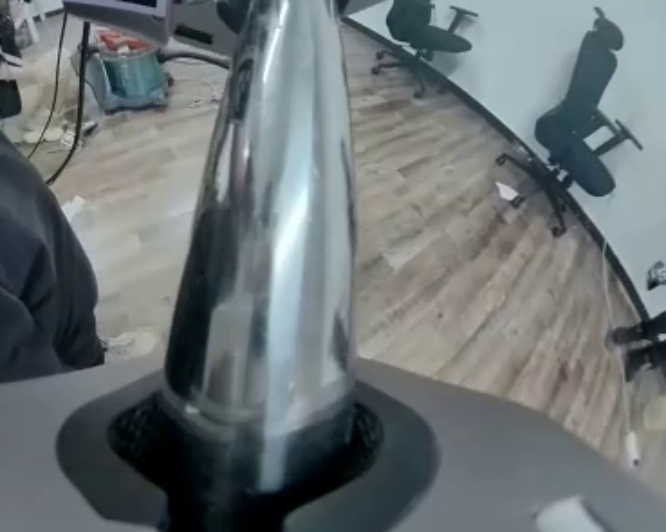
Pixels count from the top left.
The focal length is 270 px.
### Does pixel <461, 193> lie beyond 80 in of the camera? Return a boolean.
False

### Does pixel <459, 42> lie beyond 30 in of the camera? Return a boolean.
True

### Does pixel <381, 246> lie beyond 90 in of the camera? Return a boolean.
False

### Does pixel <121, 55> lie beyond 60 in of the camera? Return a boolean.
False

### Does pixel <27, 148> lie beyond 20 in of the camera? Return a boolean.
True

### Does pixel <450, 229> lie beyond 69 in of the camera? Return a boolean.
False

